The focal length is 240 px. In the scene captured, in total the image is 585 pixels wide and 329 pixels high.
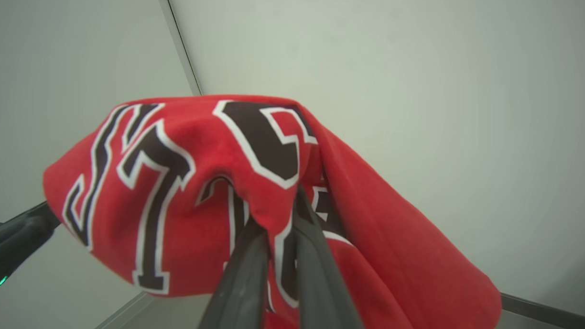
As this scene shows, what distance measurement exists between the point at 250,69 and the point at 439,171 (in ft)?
1.821

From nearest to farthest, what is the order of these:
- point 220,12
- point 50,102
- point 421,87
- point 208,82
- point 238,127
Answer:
point 238,127 < point 421,87 < point 50,102 < point 220,12 < point 208,82

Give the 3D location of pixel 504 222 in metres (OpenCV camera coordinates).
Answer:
(0.406, 0.109, 0.430)

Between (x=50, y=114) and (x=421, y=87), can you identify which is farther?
(x=50, y=114)

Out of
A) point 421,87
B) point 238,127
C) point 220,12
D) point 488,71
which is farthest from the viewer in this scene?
point 220,12

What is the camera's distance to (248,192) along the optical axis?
7.8 cm

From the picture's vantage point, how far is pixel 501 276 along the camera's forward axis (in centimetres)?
47.2

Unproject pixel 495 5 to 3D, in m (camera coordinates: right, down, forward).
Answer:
(0.285, -0.223, 0.329)

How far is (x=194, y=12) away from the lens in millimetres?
722

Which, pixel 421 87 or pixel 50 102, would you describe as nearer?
pixel 421 87

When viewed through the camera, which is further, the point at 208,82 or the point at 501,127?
the point at 208,82

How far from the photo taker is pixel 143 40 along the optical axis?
67.8cm

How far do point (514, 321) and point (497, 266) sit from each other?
0.467 feet

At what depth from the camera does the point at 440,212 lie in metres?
0.505

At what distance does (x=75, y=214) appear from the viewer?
3.46 inches

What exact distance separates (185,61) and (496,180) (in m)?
0.878

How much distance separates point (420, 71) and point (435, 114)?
81 mm

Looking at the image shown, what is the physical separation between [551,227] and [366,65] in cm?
44.6

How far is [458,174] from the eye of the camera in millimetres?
453

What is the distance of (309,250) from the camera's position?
0.070 m

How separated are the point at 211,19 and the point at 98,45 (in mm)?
296

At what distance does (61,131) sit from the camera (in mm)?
549

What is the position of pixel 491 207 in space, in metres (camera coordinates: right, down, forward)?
(0.383, 0.082, 0.436)
